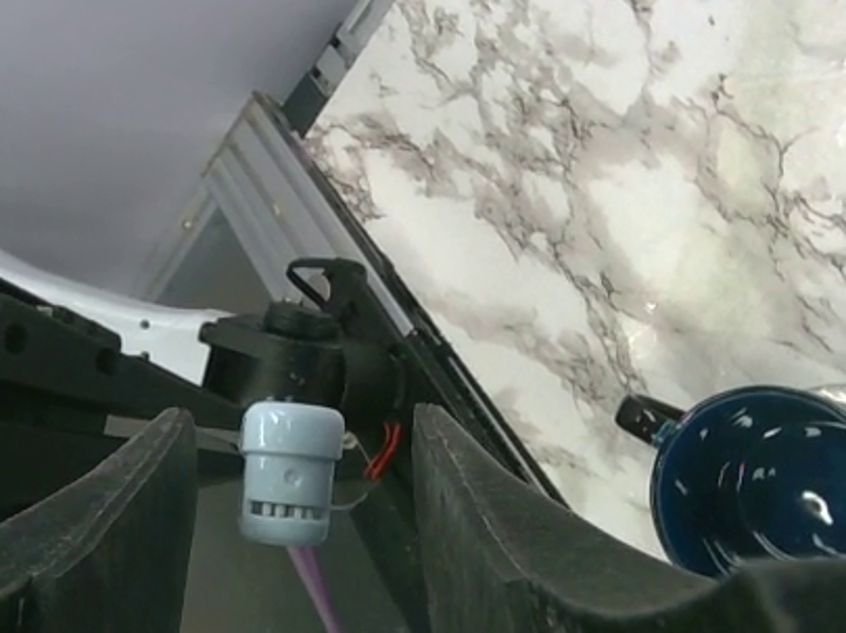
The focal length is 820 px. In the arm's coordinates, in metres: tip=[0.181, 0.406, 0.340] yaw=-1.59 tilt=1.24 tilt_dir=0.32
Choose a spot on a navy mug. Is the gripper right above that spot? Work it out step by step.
Navy mug: pixel (769, 471)
Where the gripper would land: (811, 466)
Error right in the image ≈ -0.017 m
Error up in the image ≈ -0.001 m
Image right, in the arm's axes = (cos(yaw), sin(yaw)) = (cos(-1.59), sin(-1.59)) = (-0.019, -1.000)
Image up, in the arm's axes = (-sin(yaw), cos(yaw)) = (1.000, -0.019)
Move = error right * image right + error up * image up = -0.017 * (-0.019, -1.000) + (-0.001) * (1.000, -0.019) = (-0.001, 0.017) m
Target = tip + move = (0.181, 0.406) + (-0.001, 0.017) = (0.180, 0.423) m
Length of the move = sqrt((-0.001)^2 + 0.017^2) = 0.017 m
Lined up (within 0.02 m)? 0.017 < 0.02, so yes
